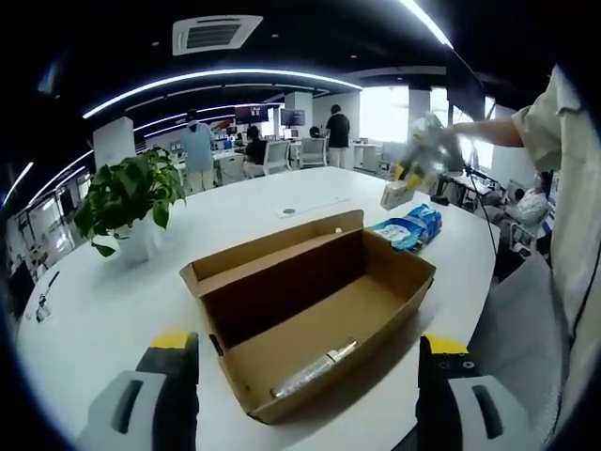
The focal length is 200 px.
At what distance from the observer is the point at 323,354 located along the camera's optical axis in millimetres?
235

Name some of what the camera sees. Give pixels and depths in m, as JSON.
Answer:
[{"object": "open box", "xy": [310, 315], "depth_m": 0.294}, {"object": "tube", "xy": [310, 371], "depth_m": 0.190}]

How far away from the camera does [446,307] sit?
0.285 metres

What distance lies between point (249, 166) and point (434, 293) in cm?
293.5

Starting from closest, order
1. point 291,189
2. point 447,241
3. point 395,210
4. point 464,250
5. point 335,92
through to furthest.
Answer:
point 464,250
point 447,241
point 395,210
point 291,189
point 335,92

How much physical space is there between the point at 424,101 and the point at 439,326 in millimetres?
4933

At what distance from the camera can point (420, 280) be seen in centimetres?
27.3

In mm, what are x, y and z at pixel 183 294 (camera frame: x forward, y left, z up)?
(323, 248, -97)

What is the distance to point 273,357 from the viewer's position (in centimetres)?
23.1

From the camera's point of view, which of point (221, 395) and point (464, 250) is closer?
point (221, 395)

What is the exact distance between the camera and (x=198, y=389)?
178 millimetres

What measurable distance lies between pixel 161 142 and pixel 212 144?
12.998 feet

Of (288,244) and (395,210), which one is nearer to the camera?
(288,244)

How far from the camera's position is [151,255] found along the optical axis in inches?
16.80

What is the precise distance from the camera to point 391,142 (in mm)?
3803

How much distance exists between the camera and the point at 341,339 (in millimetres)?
254

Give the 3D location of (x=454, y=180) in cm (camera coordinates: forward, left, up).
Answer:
(80.9, -76.4, 34.1)

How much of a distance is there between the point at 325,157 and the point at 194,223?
3.092 m
